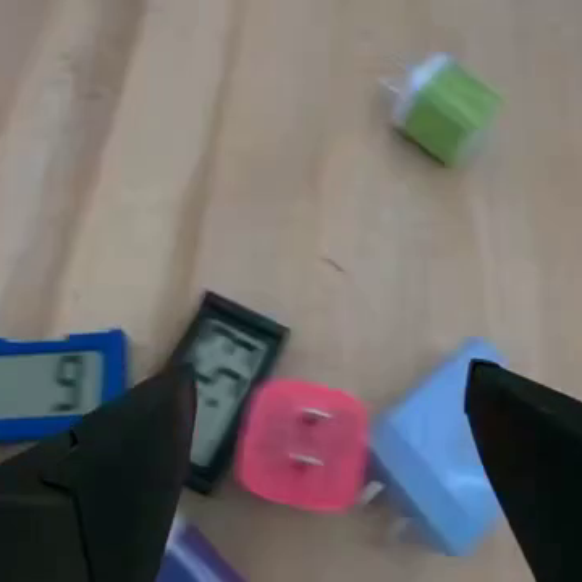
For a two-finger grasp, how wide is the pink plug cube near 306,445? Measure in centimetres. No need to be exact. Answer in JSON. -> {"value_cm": 4}
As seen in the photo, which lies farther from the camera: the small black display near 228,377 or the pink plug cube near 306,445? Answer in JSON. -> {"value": "small black display"}
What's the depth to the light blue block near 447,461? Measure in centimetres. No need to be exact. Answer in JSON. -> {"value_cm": 16}
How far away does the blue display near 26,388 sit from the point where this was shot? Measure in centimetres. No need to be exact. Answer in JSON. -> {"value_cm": 17}
